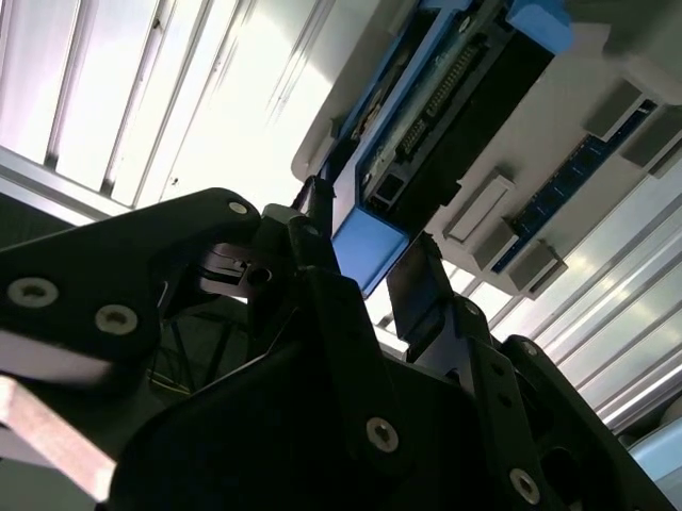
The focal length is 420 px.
quick q: the point at column 457, row 317 farther from cam than the point at column 151, row 194? (Y/N)
Answer:
N
How much distance separates the camera from the point at column 516, row 262 (m)?
Answer:
0.32
How far does the camera sit from the point at column 609, row 267 (m)?
Answer:
0.33
The point at column 176, row 208 — depth (m)?
Answer:
0.09
